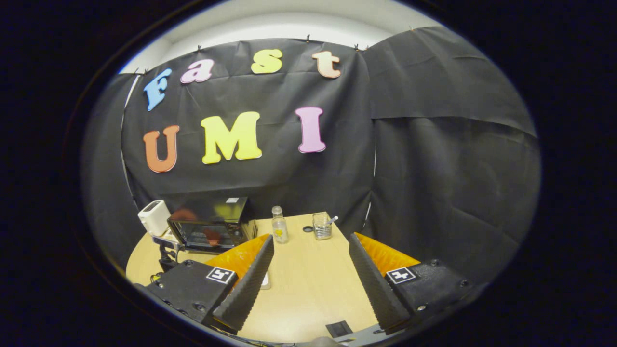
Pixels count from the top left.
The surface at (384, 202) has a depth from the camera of thirty-eight inches.
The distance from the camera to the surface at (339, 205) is forty-one inches.
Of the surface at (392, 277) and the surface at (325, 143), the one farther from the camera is the surface at (325, 143).
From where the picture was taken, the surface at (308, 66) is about thirty inches away.
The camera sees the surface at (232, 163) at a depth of thirty-two inches.
